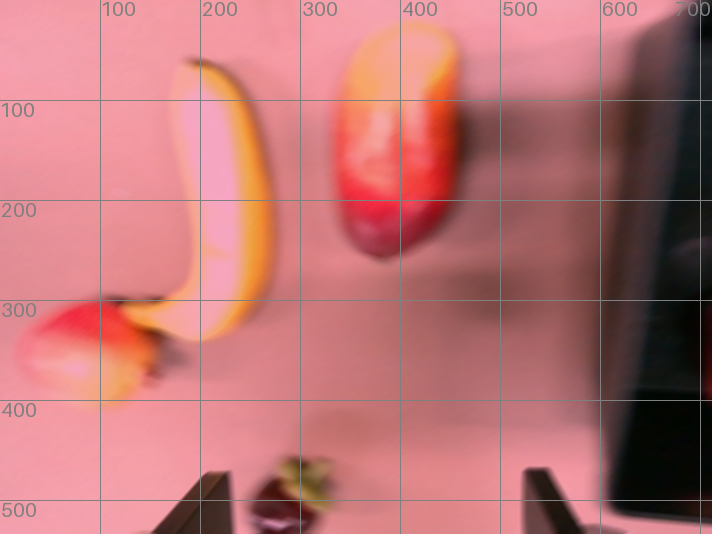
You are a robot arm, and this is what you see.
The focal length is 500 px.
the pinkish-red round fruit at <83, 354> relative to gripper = 0.211 meters to the left, 0.007 meters up, 0.166 meters forward.
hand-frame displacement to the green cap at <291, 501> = 0.085 meters to the left, 0.121 meters down, 0.216 meters forward.
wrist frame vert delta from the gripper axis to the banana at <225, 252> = 0.076 meters up.
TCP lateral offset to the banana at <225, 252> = 0.105 meters to the left.
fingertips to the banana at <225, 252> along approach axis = 0.145 meters.
